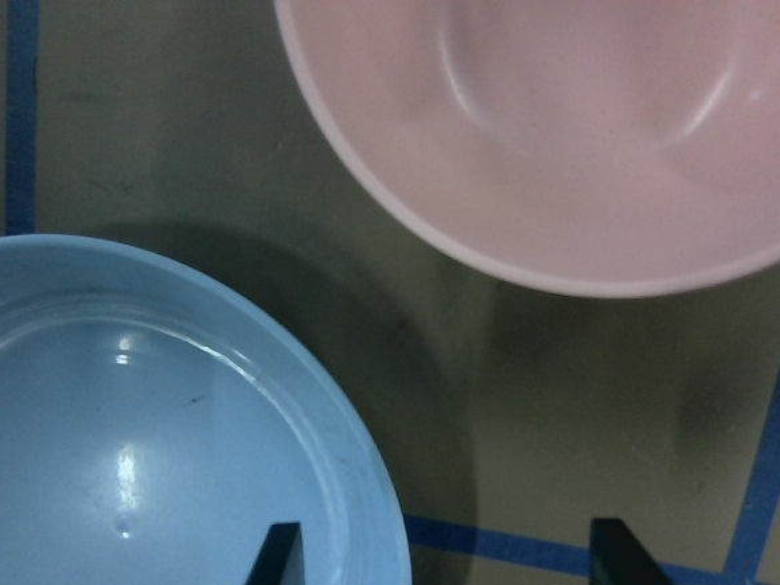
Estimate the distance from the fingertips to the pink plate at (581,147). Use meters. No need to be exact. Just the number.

0.11

